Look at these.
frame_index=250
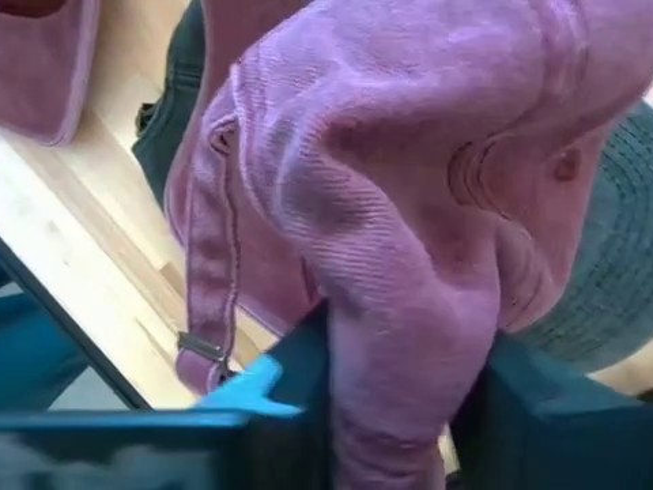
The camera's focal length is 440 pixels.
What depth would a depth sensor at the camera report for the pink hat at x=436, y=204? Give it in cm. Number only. 7.6
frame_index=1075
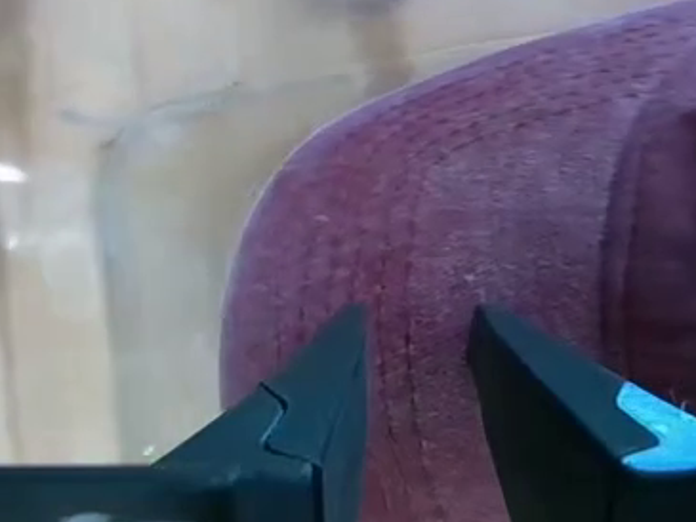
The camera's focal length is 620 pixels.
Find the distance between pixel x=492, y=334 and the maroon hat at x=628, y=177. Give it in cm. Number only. 4.3
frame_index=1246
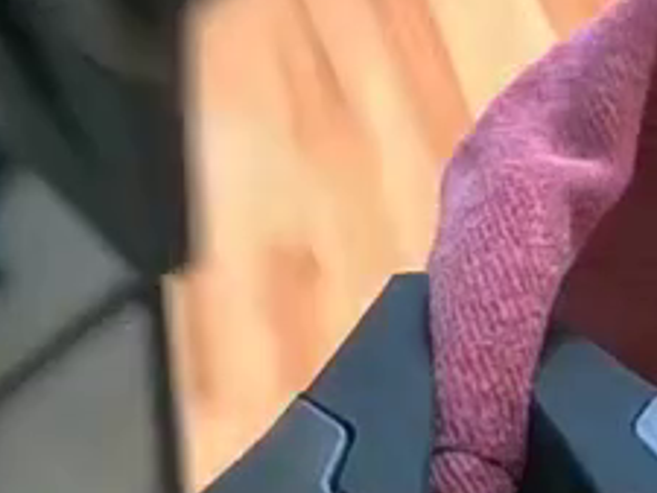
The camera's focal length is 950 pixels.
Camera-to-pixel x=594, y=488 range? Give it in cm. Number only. 6.3
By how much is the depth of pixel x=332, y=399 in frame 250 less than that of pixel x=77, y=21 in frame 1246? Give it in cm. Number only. 8.4
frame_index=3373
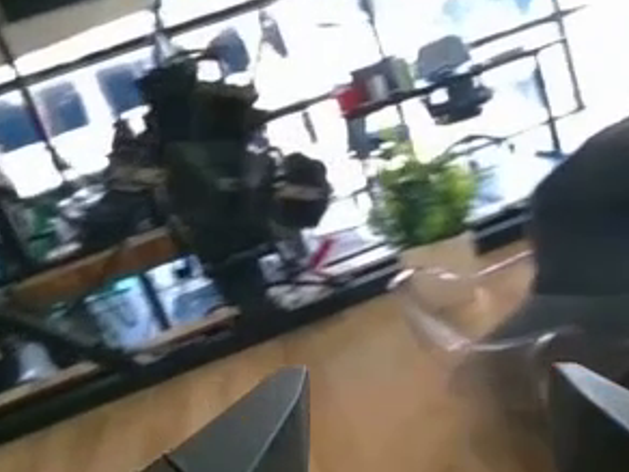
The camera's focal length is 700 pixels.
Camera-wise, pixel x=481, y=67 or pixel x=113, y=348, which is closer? pixel x=113, y=348
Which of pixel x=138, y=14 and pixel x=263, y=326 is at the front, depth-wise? pixel x=263, y=326
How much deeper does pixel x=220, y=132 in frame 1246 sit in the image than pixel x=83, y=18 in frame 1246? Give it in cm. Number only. 32.9
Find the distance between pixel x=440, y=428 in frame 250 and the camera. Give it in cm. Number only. 7.4
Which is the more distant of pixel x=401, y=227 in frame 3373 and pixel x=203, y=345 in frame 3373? pixel x=203, y=345 in frame 3373
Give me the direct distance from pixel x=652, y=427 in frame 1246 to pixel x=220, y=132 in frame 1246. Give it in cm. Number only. 43.4
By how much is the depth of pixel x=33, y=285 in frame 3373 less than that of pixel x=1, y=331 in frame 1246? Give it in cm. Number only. 40.5
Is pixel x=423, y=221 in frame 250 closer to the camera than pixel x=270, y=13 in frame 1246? Yes
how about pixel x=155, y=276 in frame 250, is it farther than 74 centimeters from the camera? No
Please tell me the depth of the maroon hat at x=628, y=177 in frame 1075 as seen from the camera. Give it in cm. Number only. 11.0
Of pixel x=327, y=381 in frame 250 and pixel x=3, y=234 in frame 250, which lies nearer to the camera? pixel x=327, y=381 in frame 250
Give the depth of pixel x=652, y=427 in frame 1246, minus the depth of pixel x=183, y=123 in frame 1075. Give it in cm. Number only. -10.2
